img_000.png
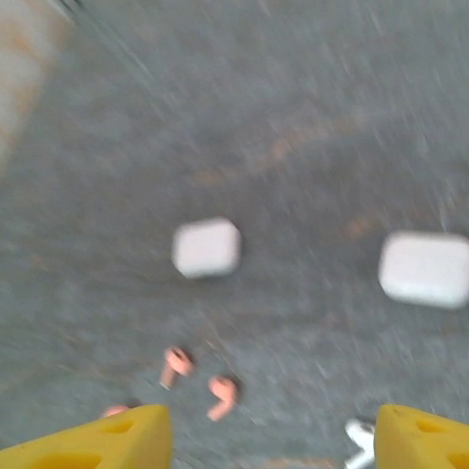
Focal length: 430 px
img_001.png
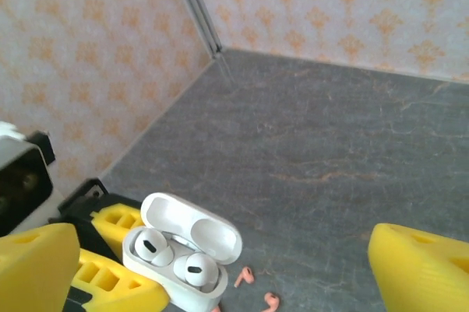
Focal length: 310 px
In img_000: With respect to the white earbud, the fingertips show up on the left side of the frame.
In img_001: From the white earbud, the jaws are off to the right as seen in the photo.
